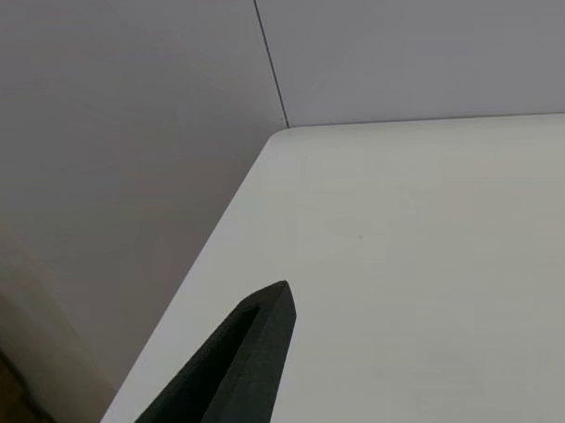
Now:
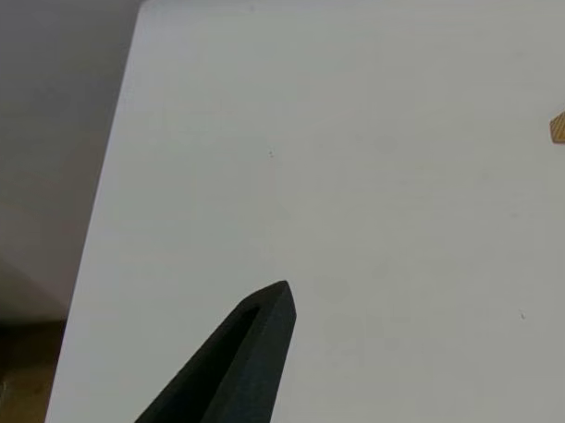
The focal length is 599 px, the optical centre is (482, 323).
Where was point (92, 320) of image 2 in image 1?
[160, 358]
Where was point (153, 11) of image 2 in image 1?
[280, 140]
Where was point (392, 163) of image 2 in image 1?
[473, 249]
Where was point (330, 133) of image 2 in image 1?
[417, 224]
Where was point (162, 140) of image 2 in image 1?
[263, 223]
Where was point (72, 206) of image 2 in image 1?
hidden
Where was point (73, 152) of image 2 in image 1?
[183, 266]
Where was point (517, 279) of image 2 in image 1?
out of view
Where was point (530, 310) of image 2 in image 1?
out of view
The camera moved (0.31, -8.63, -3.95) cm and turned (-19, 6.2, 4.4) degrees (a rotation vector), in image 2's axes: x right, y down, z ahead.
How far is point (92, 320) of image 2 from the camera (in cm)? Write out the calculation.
In image 1: (160, 358)
Lens distortion: small
Corrected for the turn = (160, 358) rotated by (19, -6.2, -4.4) degrees = (55, 181)
Disparity in y = 181 - 320 = -139 px
Pixels from centre = 181 - 323 = -142 px
Depth = (focal length × move down - pixels from centre × move ahead) / disparity = (599 × (-8.63) - (-142) × (-3.95)) / (-139) = (-5169.37 - 560.9) / (-139) = -5730.27 / (-139) = 41.2 cm
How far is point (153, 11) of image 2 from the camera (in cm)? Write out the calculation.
In image 1: (280, 140)
Lens distortion: small
Corrected for the turn = (280, 140) rotated by (19, -6.2, -4.4) degrees = (133, -105)
Disparity in y = -105 - 11 = -116 px
Pixels from centre = -105 - 323 = -428 px
Depth = (focal length × move down - pixels from centre × move ahead) / disparity = (599 × (-8.63) - (-428) × (-3.95)) / (-116) = (-5169.37 - 1690.6) / (-116) = -6859.97 / (-116) = 59.1 cm
